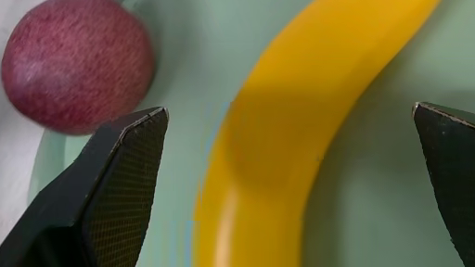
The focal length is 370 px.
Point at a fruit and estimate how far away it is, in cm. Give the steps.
Position in the image: (79, 57)
Opposite edges: (15, 27), (141, 98)
Size in pixels = sqrt((141 - 15)**2 + (98 - 27)**2) = 145 px
Physical size ~ 5.9 cm
Distance from the camera = focal length * physical size / size in pixels = 370 * 5.9 / 145 = 15.1 cm
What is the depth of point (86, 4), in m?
0.154
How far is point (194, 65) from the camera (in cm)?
17.4
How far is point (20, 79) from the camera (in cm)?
14.5
